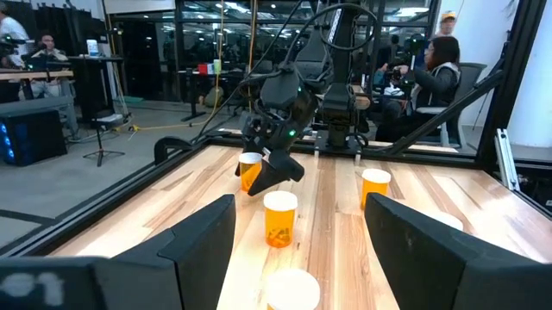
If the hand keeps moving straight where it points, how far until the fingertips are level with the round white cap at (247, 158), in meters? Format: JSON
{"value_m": 0.398}

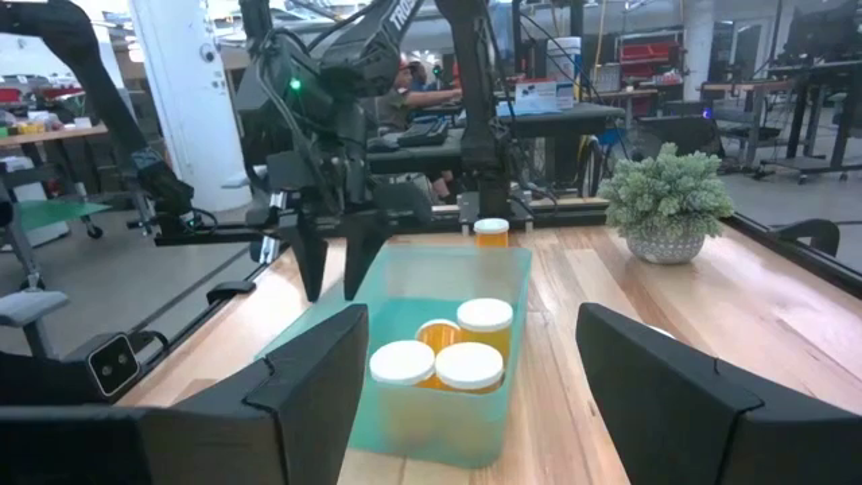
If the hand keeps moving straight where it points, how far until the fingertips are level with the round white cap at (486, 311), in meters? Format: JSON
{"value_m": 0.214}

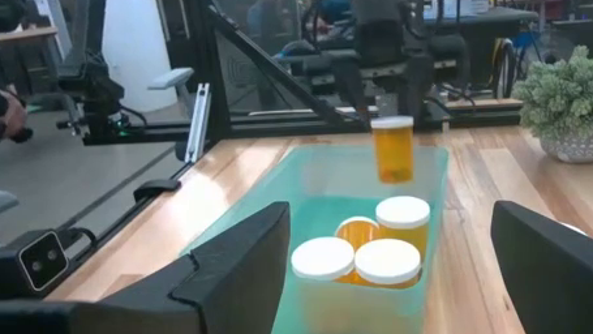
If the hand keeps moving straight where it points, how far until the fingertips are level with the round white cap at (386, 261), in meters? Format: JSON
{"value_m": 0.143}

